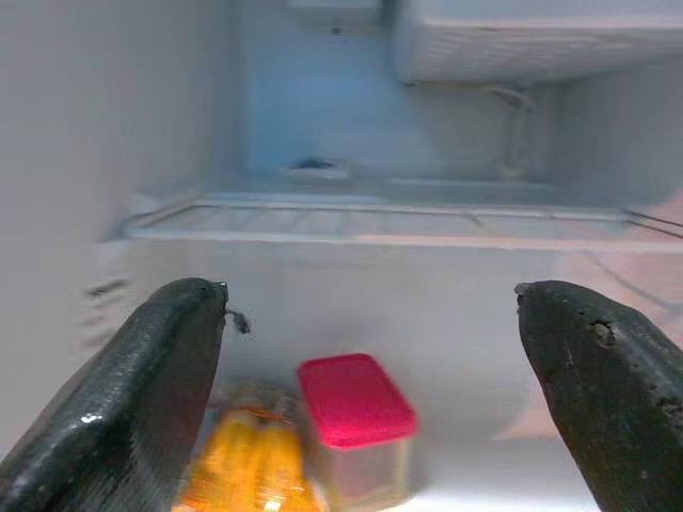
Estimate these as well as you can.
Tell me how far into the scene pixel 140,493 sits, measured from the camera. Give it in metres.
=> 0.061m
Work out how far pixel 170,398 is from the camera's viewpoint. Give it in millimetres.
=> 68mm
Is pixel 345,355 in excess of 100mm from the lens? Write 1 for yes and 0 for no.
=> 1
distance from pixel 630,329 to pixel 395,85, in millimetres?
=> 414mm
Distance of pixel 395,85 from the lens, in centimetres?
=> 44.0cm
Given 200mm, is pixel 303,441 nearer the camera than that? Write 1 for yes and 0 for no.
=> 0
